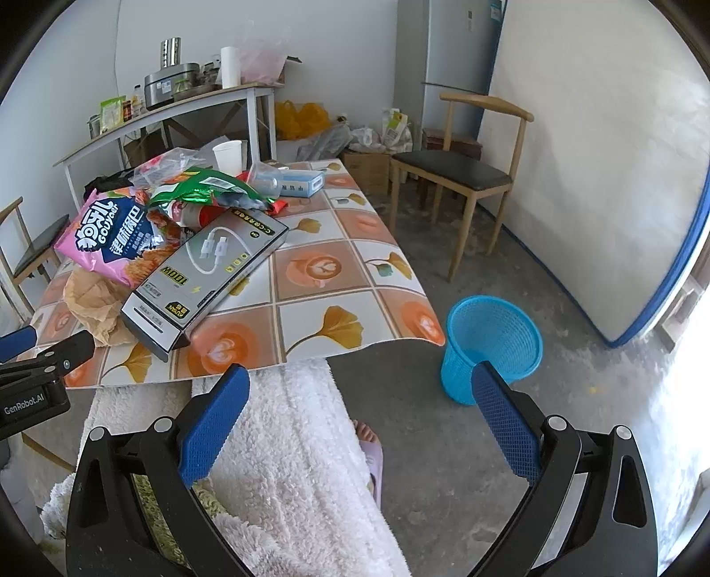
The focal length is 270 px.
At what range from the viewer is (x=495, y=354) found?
72.9cm

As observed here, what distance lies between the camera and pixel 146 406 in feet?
0.595

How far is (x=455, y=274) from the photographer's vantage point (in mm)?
1025

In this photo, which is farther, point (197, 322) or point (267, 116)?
point (267, 116)

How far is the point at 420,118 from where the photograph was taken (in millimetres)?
1507

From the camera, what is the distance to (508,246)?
1.268 meters

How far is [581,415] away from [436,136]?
140.1 centimetres

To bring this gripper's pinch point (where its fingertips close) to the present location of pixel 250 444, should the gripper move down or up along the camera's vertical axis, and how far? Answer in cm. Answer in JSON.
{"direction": "down", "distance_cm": 7.5}

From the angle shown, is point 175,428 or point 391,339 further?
point 391,339

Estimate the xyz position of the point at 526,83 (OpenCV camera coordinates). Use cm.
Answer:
(88.1, -111.4, 94.0)

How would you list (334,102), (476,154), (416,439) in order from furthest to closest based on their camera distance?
(334,102)
(476,154)
(416,439)

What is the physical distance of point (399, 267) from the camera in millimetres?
315

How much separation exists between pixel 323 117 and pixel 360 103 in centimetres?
46.3

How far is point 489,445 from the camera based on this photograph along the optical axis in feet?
1.918

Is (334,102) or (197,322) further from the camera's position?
(334,102)

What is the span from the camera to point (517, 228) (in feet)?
4.224

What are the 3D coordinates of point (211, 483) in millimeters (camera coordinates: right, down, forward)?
(-106, 136, 136)

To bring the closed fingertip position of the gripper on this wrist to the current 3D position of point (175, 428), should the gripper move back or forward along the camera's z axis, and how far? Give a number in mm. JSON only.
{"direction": "back", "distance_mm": 69}

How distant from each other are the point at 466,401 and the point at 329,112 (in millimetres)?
2122

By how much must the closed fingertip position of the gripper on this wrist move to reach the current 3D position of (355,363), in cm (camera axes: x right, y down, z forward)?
(-1.9, 17.3, 64.6)

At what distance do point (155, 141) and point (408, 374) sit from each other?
7.347ft

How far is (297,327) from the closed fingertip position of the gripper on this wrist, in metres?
0.107

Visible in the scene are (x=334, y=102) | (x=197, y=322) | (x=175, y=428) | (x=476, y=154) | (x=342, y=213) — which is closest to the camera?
(x=175, y=428)

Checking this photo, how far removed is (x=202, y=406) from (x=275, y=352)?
5.07 inches

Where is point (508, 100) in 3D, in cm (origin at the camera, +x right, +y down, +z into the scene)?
(83.9, -109.3, 111.7)

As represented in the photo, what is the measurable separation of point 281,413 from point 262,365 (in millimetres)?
42

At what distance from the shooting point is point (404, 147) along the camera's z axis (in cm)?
164.6
